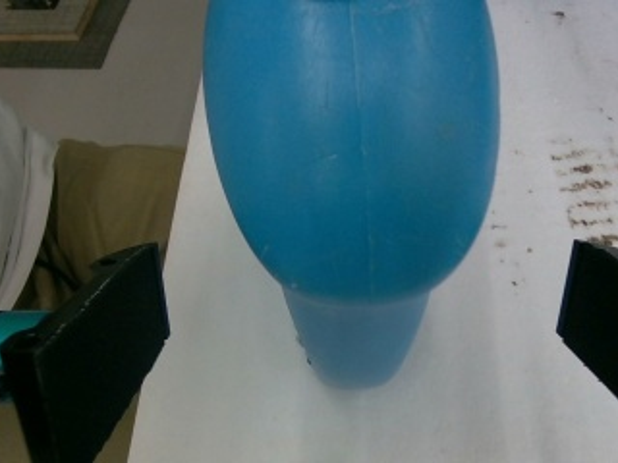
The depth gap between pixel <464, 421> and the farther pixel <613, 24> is 4.0 in.
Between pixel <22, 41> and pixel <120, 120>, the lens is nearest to pixel <120, 120>.
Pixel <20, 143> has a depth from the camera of 15.4 in.
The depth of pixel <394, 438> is 7.3 in.
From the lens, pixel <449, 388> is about 7.6 in away.
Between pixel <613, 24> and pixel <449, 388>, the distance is 11.1 in.
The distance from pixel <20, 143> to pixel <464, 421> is 16.9 in.
